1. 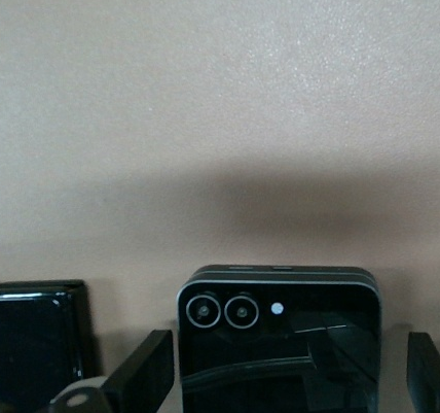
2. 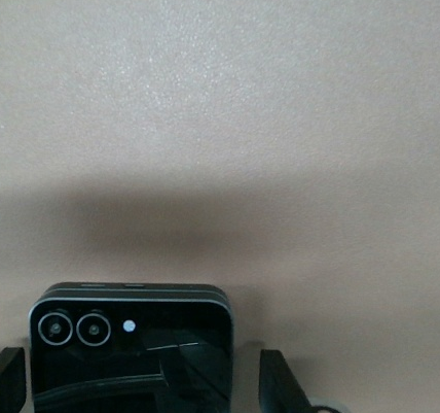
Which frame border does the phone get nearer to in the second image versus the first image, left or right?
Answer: left
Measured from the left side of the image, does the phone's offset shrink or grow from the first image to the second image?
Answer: shrink
